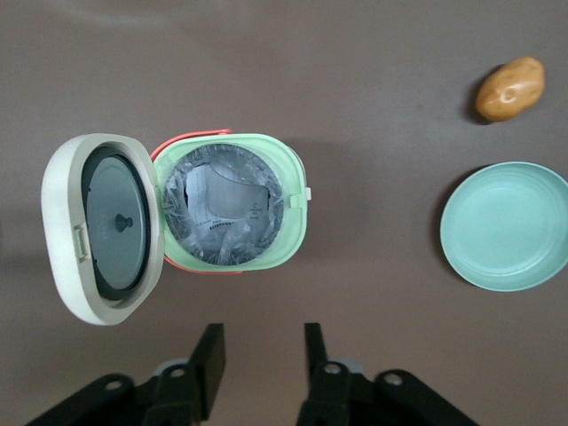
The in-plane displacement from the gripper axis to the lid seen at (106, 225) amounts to 0.151 m to the left and 0.024 m up.
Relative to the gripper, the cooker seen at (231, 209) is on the left.
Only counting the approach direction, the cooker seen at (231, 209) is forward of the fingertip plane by 0.233 m.
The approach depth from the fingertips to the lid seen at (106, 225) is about 0.148 m.
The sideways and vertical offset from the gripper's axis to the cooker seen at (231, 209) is 0.055 m to the left and 0.029 m up.
